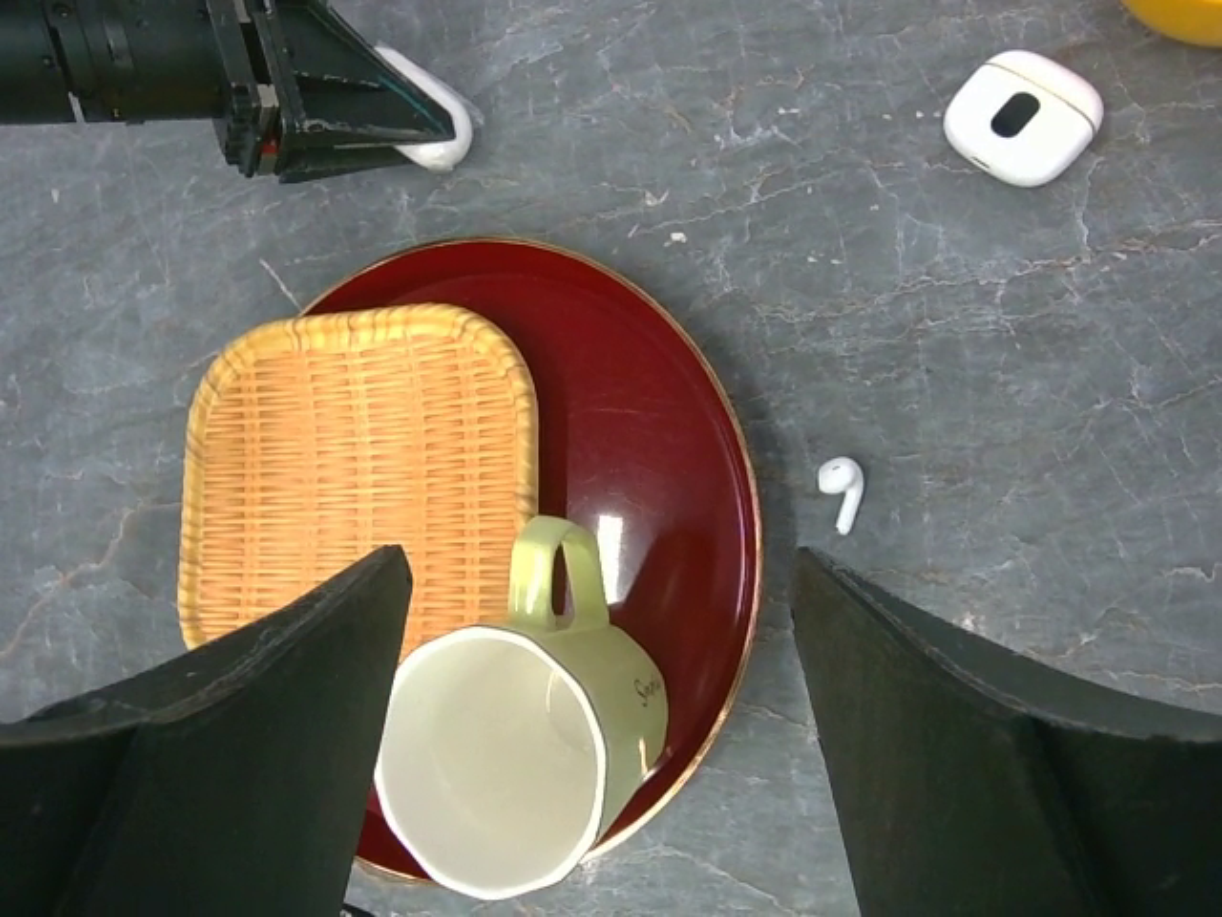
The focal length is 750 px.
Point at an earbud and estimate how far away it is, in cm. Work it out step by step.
Location: (842, 476)
Edges: (831, 459), (856, 515)
Apparent size = sqrt((856 - 831)**2 + (515 - 459)**2) = 61 px
True size ~ 2.6 cm
Depth = focal length * true size / apparent size = 750 * 2.6 / 61 = 32.0 cm
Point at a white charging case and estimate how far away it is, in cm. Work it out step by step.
Location: (1024, 115)
Edges: (967, 80), (1077, 153)
Apparent size = sqrt((1077 - 967)**2 + (153 - 80)**2) = 132 px
True size ~ 5.2 cm
Depth = focal length * true size / apparent size = 750 * 5.2 / 132 = 29.5 cm
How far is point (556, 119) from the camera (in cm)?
38.7
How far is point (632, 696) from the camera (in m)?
0.261
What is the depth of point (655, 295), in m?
0.358
